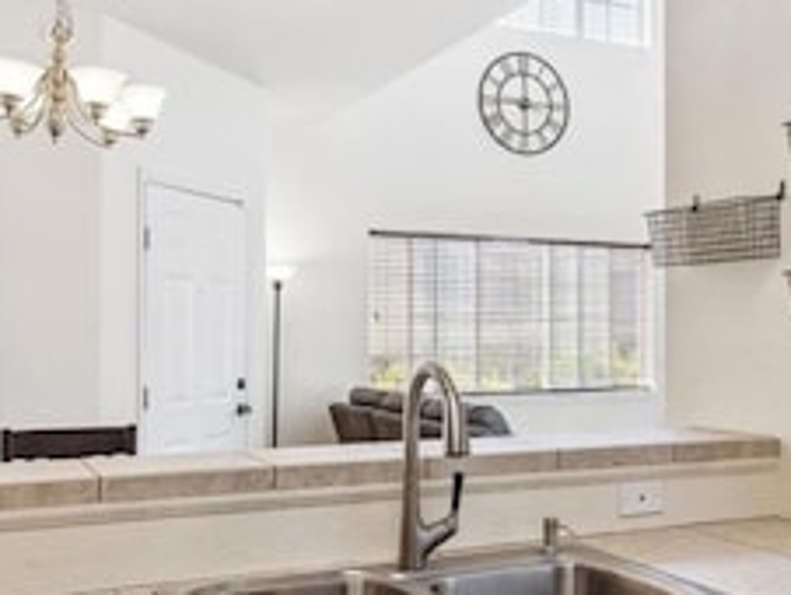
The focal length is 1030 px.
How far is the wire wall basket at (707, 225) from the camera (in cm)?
239.6
